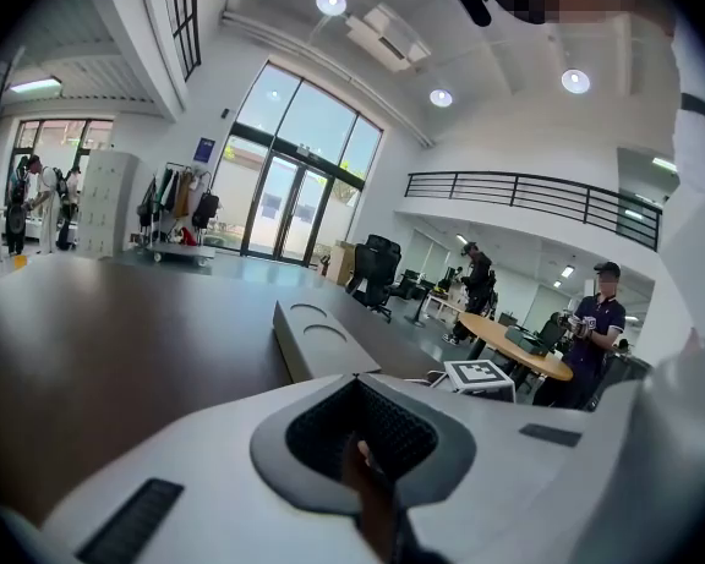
How far does the camera sit from the surface at (471, 228)? In metres, please. Use a full sentence.
The camera sees the surface at (471, 228) at a depth of 4.52 m.

camera to the surface at (424, 182) distance pls
In metres, please. Use a full sentence.
The surface at (424, 182) is at a depth of 5.01 m.

Tell me the distance from the viewpoint to the surface at (252, 388). In metres, please. Use a full sentence.
The photo places the surface at (252, 388) at a depth of 0.25 m.

